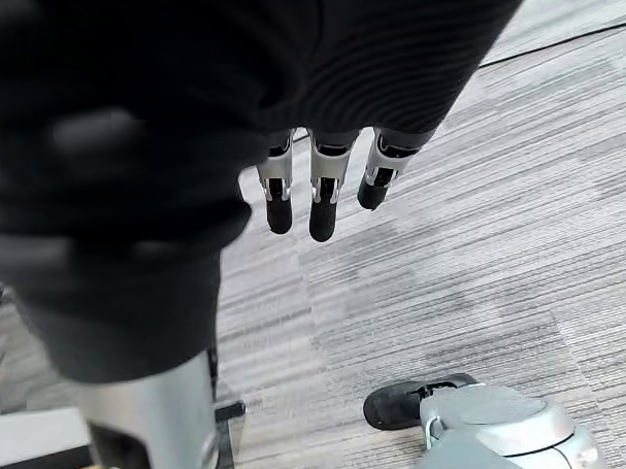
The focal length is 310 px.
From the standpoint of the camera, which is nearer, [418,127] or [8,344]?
[418,127]

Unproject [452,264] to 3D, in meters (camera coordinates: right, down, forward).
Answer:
(0.243, 0.053, 0.559)

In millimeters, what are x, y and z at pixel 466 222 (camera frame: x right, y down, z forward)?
(274, -21, 574)

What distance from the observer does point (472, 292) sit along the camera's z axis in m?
0.54

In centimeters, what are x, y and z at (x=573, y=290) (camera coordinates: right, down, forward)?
(40.0, 8.6, 49.3)

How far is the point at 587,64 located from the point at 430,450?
73.0cm

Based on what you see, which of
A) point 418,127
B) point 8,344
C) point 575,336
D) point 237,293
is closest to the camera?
point 418,127

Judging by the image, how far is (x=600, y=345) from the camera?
1.512ft

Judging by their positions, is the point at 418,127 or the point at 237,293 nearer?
the point at 418,127

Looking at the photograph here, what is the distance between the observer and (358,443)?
1.695 ft

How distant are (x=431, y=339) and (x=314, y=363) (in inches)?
8.45

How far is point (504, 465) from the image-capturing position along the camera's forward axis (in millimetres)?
193

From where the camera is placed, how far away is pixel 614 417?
1.409 feet

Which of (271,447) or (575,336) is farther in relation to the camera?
(271,447)

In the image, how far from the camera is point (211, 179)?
0.162 ft

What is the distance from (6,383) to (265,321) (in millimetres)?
794

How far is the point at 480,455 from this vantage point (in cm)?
20.9

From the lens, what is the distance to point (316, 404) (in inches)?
21.87

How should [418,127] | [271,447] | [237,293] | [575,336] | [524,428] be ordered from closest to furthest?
[418,127]
[524,428]
[575,336]
[271,447]
[237,293]

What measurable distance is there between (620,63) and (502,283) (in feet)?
1.52

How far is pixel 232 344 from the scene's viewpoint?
0.64 m

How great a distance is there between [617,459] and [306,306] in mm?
500

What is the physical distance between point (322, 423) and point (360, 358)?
0.13 m
